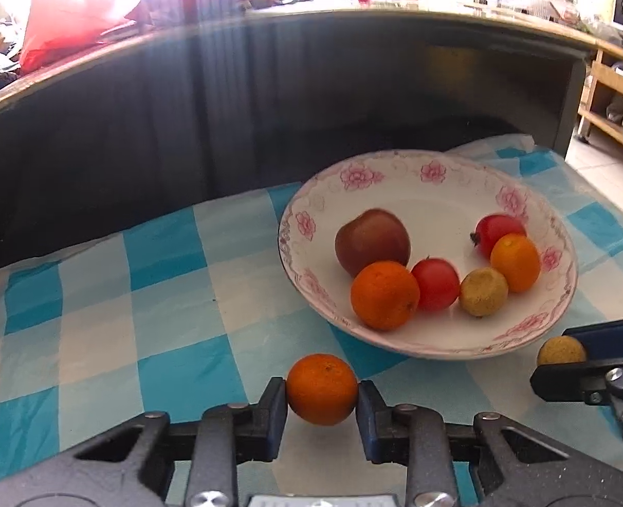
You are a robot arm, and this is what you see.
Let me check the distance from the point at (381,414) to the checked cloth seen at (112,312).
~0.191 metres

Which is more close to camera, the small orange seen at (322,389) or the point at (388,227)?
The small orange seen at (322,389)

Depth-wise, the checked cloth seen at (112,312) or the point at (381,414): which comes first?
The point at (381,414)

